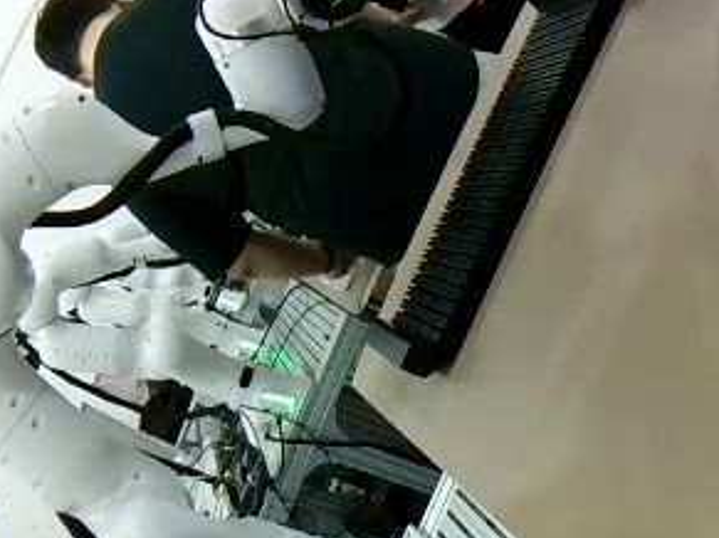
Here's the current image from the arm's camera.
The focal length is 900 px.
**Question:** I want to know how far the surface at x=100, y=472 is from the camera.
**Answer:** 0.93 m.

**Question:** What distance is there between the surface at x=628, y=492 and the surface at x=567, y=442?
**Answer:** 0.10 m.

**Question:** Any idea how far the surface at x=507, y=151 is from the surface at x=606, y=373?
**Answer:** 0.37 m.

**Question:** Say how far the surface at x=297, y=425 is from the surface at x=6, y=178.
**Answer:** 1.26 m.

**Question:** How far does the camera sit from the surface at x=6, y=178?
**Answer:** 0.92 m.

**Question:** Say the depth of the surface at x=606, y=373.
**Answer:** 0.59 m.

